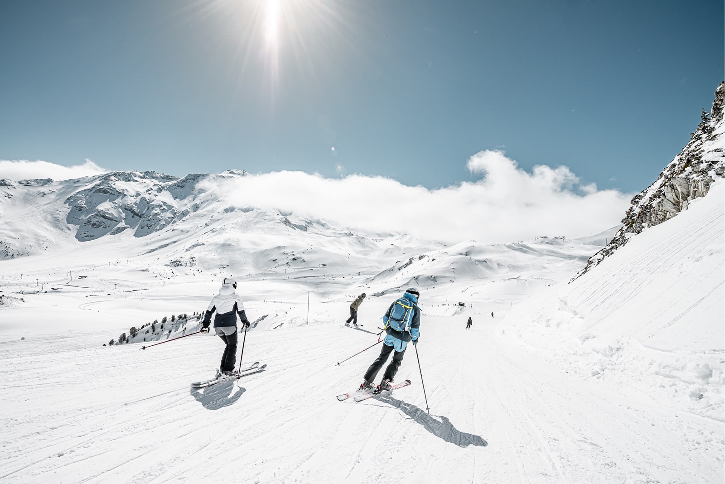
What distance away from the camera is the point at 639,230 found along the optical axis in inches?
843

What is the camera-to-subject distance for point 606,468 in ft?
13.6

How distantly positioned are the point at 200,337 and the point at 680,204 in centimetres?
2688

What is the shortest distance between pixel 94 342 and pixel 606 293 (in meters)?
26.1

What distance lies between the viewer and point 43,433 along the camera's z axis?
4.16m

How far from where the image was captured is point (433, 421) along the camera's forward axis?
529cm

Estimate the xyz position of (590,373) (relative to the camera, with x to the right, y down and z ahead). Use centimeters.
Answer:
(660, 381, 842)

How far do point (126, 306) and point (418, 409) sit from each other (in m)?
62.0

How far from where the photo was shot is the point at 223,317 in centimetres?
679

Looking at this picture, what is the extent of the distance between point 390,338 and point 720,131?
3071 centimetres

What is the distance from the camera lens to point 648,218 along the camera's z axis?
2059cm

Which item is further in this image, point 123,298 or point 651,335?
point 123,298

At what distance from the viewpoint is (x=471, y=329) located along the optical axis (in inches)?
803

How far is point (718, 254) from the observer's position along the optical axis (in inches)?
376

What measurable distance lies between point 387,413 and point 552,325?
10.6m

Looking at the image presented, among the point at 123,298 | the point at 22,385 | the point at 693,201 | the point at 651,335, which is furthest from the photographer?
the point at 123,298

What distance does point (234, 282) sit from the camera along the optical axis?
301 inches

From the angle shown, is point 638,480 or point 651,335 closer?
point 638,480

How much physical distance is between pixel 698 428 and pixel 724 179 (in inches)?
666

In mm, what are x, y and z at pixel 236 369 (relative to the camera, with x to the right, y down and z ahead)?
(-3321, 3369, 7680)

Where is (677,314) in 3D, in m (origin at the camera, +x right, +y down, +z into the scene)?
(9.18, 2.12, 8.48)

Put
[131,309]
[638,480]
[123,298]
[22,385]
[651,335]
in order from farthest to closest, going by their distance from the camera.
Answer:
[123,298]
[131,309]
[651,335]
[22,385]
[638,480]

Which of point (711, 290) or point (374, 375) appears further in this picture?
point (711, 290)
